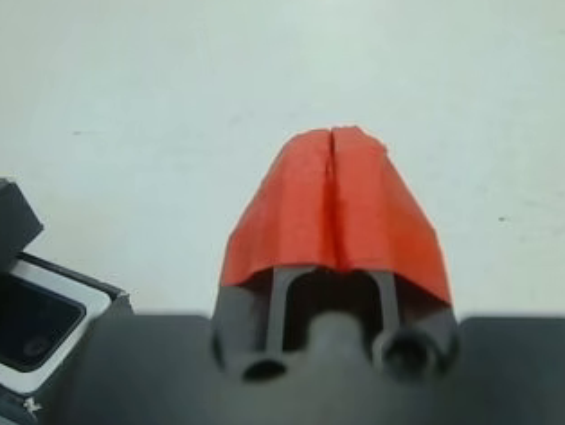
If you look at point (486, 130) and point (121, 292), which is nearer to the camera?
point (121, 292)

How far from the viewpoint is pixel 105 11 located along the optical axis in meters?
0.41

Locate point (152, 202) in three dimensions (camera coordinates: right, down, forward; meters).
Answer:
(-0.061, -0.005, 0.261)

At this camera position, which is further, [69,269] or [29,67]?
[29,67]

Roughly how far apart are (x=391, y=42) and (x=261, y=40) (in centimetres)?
9.1

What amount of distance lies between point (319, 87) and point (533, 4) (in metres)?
0.22

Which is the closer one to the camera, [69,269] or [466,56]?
[69,269]

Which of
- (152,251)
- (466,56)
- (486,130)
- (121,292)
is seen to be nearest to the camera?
(121,292)

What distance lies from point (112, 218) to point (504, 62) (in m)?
0.27

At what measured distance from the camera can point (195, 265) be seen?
0.765ft

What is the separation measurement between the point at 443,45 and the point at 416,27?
3.1 cm

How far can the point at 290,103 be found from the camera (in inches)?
12.48

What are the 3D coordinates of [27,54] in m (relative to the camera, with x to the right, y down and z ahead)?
(-0.167, -0.104, 0.366)

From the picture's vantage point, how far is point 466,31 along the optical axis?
1.242ft

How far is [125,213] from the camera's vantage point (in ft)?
0.84

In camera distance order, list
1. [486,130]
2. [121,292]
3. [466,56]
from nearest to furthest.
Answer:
1. [121,292]
2. [486,130]
3. [466,56]

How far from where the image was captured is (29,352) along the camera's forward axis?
188 mm

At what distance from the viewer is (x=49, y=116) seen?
315mm

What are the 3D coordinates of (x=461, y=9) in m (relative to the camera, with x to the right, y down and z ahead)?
(0.140, -0.159, 0.405)

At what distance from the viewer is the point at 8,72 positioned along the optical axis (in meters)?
0.35

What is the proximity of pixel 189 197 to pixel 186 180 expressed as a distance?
12mm

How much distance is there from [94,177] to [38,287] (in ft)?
0.27

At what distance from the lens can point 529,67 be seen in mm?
341
